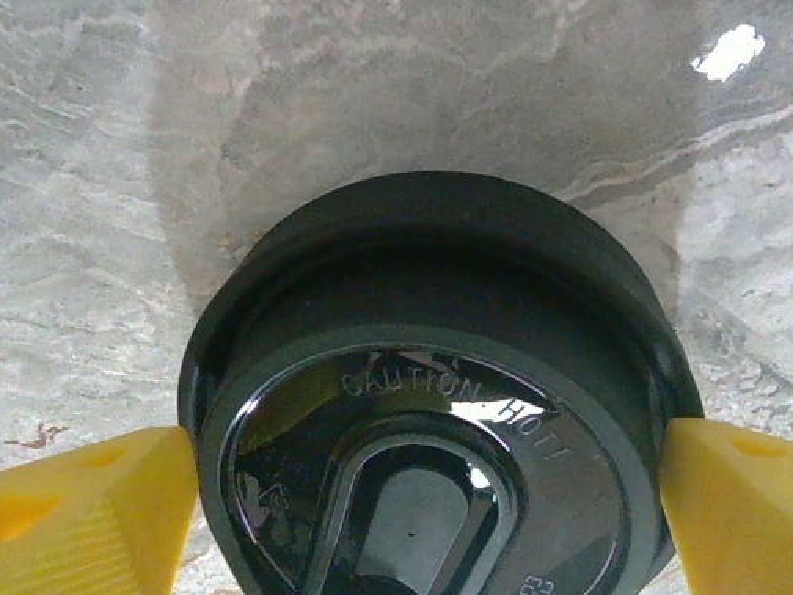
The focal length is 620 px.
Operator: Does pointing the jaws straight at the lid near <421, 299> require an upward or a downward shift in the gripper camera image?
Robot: Move the hand up.
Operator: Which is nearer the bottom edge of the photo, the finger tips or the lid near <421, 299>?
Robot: The finger tips are closer to the bottom edge than the lid near <421, 299>.
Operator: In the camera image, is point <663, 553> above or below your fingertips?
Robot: In the camera image, point <663, 553> is below the fingertips.
